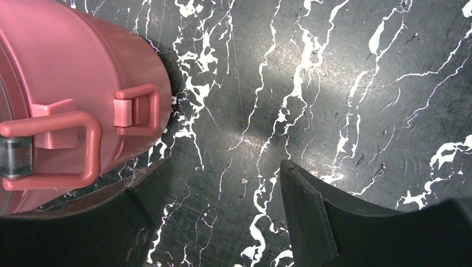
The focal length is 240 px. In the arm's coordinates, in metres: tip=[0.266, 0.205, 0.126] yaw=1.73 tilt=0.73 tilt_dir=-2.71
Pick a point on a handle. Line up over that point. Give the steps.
Handle: at (37, 125)
Going straight down, the gripper lands at: (252, 134)
Error right in the picture ≈ -0.065 m
Error up in the picture ≈ 0.030 m
Picture right, in the arm's axes = (cos(yaw), sin(yaw)) = (cos(1.73), sin(1.73)) = (-0.159, 0.987)
Picture up, in the arm's axes = (-sin(yaw), cos(yaw)) = (-0.987, -0.159)
Move = error right × picture right + error up × picture up = -0.065 × (-0.159, 0.987) + 0.030 × (-0.987, -0.159) = (-0.019, -0.069) m
Goal = tip + move = (0.266, 0.205) + (-0.019, -0.069) = (0.247, 0.136) m
Length of the move = √((-0.019)² + (-0.069)²) = 0.072 m
Lined up before the move (within 0.02 m)? 0.072 ≥ 0.02, so no
